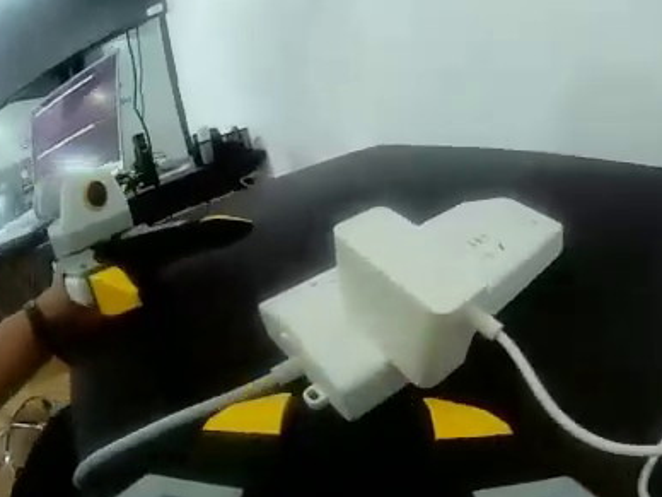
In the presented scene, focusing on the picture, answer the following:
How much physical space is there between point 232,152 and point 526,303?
4.358ft

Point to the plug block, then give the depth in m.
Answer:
(391, 292), 0.125 m

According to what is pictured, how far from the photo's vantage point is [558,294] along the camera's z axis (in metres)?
0.194

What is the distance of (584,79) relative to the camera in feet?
1.335

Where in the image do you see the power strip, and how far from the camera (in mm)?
(492, 238), 219 mm

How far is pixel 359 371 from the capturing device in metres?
0.148

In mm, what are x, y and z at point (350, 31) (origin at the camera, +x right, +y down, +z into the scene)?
(40, -529, 767)

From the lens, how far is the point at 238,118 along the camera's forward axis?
151.6 centimetres

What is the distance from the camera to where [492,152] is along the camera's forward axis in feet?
1.847

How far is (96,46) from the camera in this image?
48.2 cm

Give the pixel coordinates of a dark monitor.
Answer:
(67,11)

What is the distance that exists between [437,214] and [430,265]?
0.250 m

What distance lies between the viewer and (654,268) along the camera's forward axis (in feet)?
0.585

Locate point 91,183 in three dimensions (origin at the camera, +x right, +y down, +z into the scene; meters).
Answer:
(-0.201, -0.051, 0.249)

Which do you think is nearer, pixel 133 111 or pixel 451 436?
pixel 451 436

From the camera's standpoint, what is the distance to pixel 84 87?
0.552 metres

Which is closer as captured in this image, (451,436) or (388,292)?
(451,436)

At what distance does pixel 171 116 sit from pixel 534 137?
2426 millimetres

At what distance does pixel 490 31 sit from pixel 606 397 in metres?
0.608

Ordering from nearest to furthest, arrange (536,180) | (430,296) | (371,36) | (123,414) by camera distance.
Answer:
(430,296) < (123,414) < (536,180) < (371,36)
